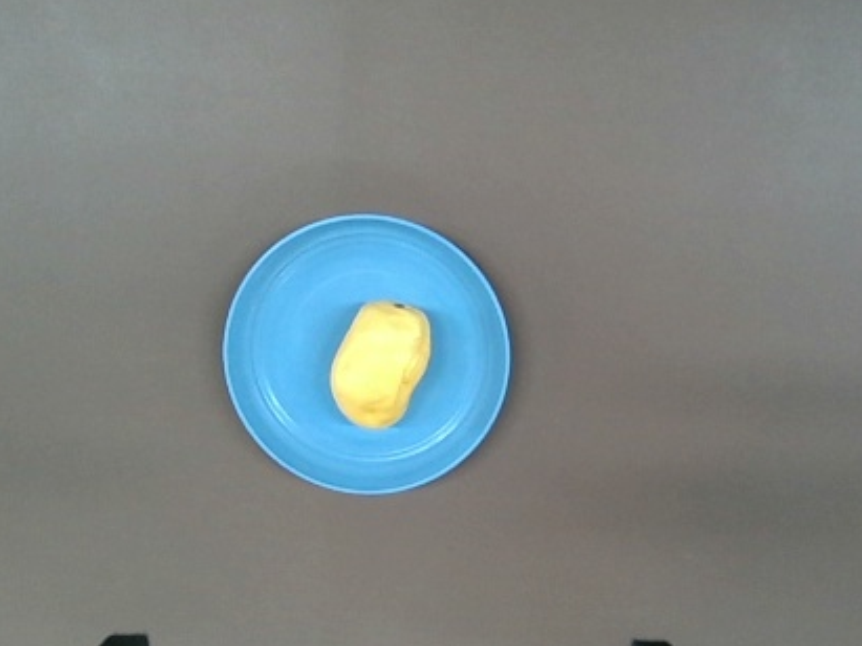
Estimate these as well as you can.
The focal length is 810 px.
Does the yellow potato have a width larger than 7.9cm?
no

In the real world, how wide is the light-blue plate?
~19.7cm

The yellow potato — real length?
~8.8cm

Guess how far the yellow potato is from the lens.
~53.7cm

What depth does the camera see the light-blue plate at?
~57.2cm

